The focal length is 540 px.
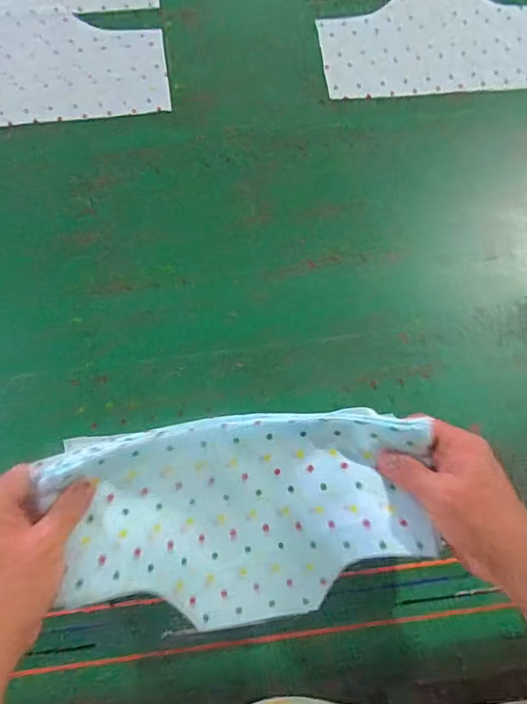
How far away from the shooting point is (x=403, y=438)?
45.0cm

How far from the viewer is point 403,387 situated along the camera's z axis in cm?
58.4

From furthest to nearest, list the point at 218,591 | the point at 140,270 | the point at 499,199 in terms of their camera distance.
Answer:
the point at 499,199 > the point at 140,270 > the point at 218,591

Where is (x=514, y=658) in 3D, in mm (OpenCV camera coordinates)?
(233, 286, 509)

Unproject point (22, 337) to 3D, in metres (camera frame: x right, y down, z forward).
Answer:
(-0.255, -0.015, 0.555)

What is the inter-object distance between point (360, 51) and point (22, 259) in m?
0.492

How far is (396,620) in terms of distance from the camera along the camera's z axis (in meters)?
0.508

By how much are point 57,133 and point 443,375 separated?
0.522 metres

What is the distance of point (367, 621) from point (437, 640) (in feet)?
0.259

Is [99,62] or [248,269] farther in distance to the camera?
[99,62]

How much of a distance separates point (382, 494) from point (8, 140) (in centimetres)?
56.8

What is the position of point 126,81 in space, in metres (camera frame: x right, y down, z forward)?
(-0.169, -0.330, 0.665)

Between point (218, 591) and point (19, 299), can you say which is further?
point (19, 299)

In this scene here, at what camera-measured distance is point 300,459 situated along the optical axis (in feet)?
1.522

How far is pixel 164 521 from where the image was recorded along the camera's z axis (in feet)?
1.442

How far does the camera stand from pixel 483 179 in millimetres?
670

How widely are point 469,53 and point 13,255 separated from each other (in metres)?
0.617

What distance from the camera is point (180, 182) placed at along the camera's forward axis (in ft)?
2.009

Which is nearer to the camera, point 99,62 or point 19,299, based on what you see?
point 19,299

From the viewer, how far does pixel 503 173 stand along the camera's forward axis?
26.67 inches

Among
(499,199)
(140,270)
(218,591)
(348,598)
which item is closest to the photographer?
(218,591)

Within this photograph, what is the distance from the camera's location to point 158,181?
2.003 feet

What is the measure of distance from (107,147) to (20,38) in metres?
0.205
